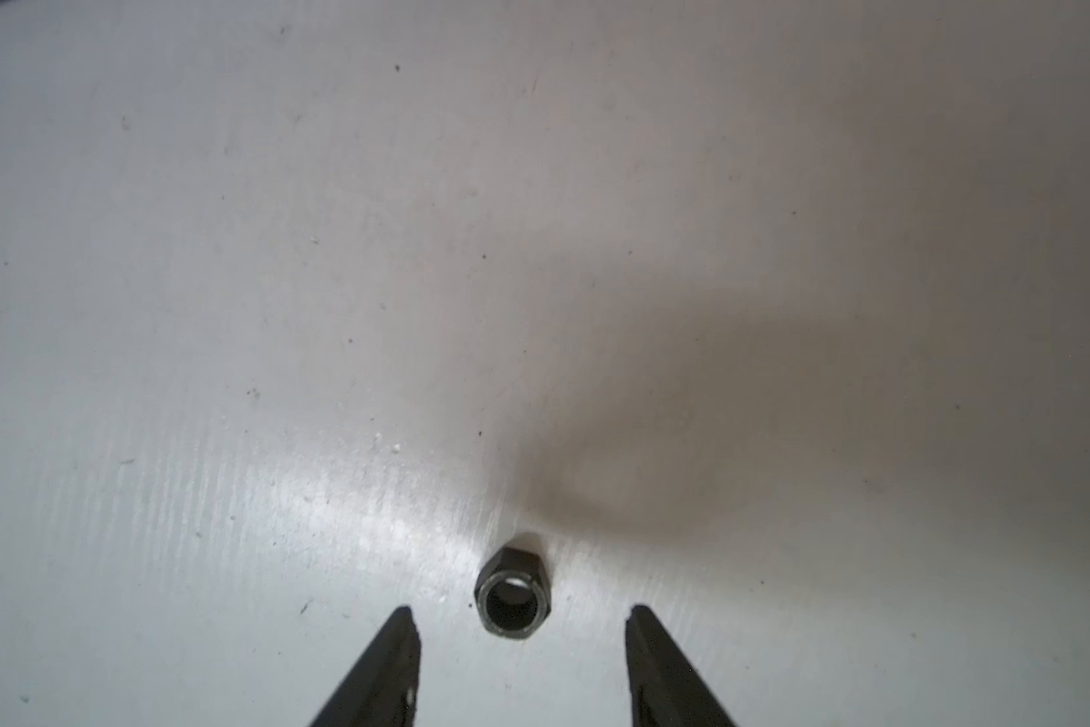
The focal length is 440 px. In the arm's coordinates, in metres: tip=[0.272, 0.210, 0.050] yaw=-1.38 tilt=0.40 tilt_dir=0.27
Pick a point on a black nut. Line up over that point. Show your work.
Black nut: at (514, 585)
Going straight down, the gripper lands at: (524, 560)
Gap right in the picture ≈ -0.003 m
Gap up in the picture ≈ -0.009 m
Picture right, in the arm's axes = (cos(yaw), sin(yaw)) = (cos(-1.38), sin(-1.38)) = (0.190, -0.982)
Picture up, in the arm's axes = (-sin(yaw), cos(yaw)) = (0.982, 0.190)
Move = gap right × picture right + gap up × picture up = -0.003 × (0.190, -0.982) + (-0.009) × (0.982, 0.190) = (-0.009, 0.001) m
Target = tip + move = (0.272, 0.210) + (-0.009, 0.001) = (0.263, 0.211) m
Distance to move = √((-0.009)² + 0.001²) = 0.009 m
Lined up before moving (within 0.02 m)? 0.009 < 0.02, so yes
